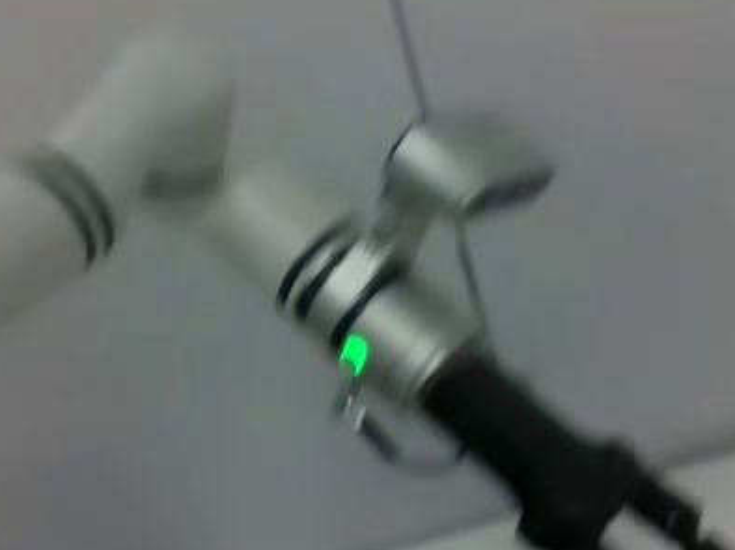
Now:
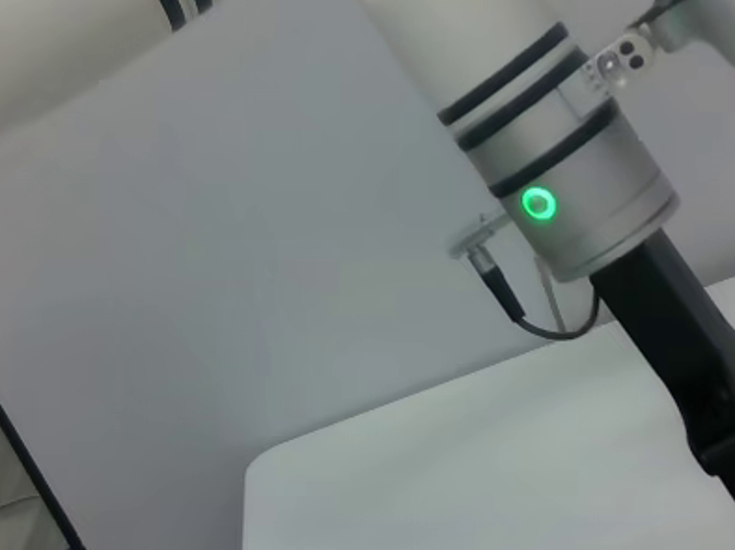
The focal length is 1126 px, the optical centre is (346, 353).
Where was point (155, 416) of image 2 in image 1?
out of view
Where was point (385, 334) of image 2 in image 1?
[363, 492]
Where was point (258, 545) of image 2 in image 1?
out of view
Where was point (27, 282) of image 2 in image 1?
[17, 420]
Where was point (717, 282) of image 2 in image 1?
[684, 464]
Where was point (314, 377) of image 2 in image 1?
[290, 530]
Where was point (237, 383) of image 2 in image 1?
[214, 531]
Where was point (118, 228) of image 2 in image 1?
[113, 374]
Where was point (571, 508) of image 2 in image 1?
out of view
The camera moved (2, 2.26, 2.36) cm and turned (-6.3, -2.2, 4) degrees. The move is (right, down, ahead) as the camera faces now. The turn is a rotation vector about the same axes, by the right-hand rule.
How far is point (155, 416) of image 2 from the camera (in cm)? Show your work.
Match in image 1: out of view, so can't triangulate
Depth ≈ 80.3 cm
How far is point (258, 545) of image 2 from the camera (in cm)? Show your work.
Match in image 1: out of view, so can't triangulate
Depth ≈ 70.5 cm
